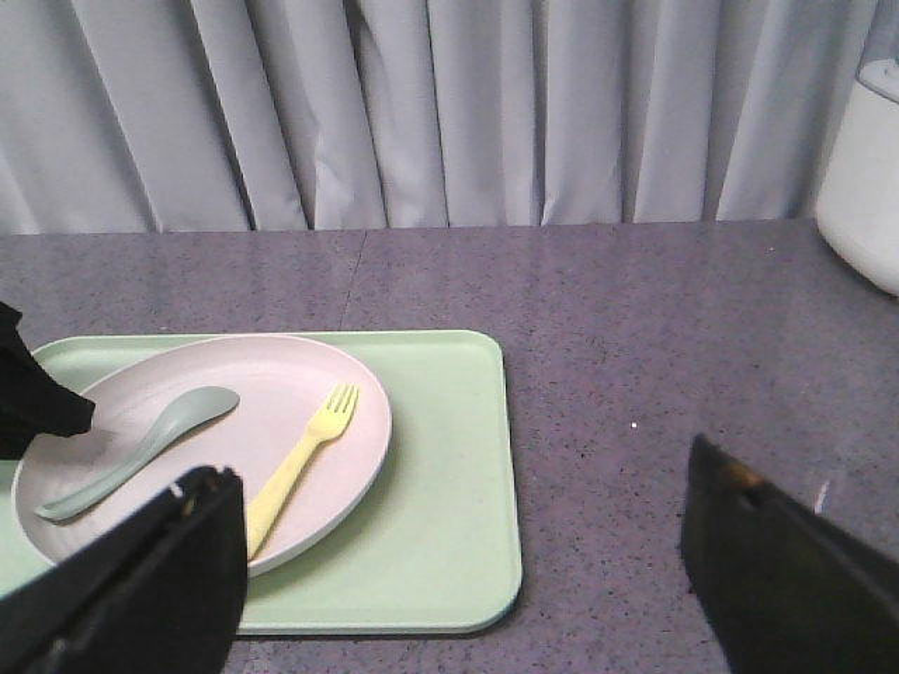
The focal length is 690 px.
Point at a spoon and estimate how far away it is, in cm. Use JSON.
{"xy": [204, 403], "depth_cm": 48.7}
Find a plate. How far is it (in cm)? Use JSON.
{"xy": [283, 375], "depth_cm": 51.9}
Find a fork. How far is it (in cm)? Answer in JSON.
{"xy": [329, 421], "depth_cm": 47.6}
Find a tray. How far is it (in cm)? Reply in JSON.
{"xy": [423, 560], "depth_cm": 38.8}
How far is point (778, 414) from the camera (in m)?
0.486
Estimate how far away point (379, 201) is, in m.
0.764
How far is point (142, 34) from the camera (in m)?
0.656
